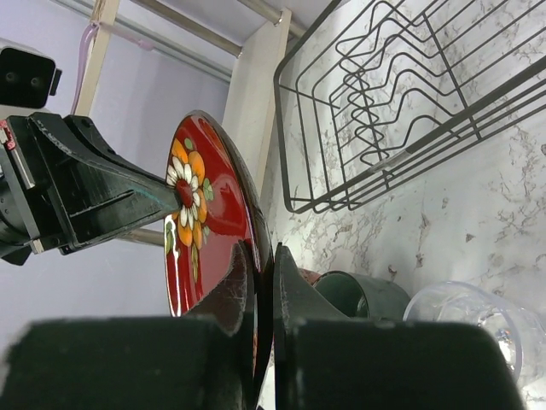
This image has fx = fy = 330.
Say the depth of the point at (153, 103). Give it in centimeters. About 83.5 cm from the camera.
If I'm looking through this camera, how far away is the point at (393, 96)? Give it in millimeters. I'd say 450 mm.
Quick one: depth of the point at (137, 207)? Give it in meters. About 0.231 m.
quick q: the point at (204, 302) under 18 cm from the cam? Yes
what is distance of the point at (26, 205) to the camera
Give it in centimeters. 22.3 cm, roughly.
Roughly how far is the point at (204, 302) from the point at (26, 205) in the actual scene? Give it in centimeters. I'd say 20.4 cm.
